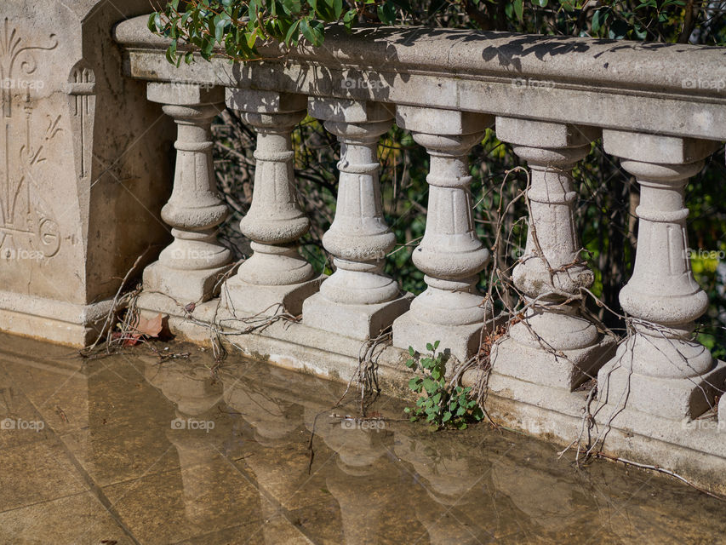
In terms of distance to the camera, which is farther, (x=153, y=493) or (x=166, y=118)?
(x=166, y=118)

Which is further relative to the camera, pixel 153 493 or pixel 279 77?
pixel 279 77

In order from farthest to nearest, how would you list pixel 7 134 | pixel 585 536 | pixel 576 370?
pixel 7 134 → pixel 576 370 → pixel 585 536

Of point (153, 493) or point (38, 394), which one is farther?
point (38, 394)

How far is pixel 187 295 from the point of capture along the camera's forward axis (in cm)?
402

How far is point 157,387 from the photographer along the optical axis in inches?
140

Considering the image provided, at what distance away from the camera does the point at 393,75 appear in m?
3.12

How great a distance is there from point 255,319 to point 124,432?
2.56 ft

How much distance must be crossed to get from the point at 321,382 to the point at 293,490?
2.61ft

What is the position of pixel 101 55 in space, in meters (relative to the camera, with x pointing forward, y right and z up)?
(3.74, -1.05, 0.87)

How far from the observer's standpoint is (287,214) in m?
3.79

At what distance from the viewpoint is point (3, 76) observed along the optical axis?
3838 millimetres

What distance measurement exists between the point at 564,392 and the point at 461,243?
2.04 ft

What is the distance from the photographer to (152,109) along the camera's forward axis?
4043mm

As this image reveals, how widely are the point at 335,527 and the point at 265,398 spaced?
3.04 feet

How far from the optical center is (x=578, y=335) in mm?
3113

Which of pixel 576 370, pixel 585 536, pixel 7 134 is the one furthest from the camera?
pixel 7 134

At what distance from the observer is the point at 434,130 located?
10.2 feet

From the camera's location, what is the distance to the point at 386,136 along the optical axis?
544 cm

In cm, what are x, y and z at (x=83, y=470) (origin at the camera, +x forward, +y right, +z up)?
(292, -87, -62)

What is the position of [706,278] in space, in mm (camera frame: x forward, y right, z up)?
(5953, 2164, -40)

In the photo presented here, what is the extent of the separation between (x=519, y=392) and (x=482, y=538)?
27.3 inches

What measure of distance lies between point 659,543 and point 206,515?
1237 mm
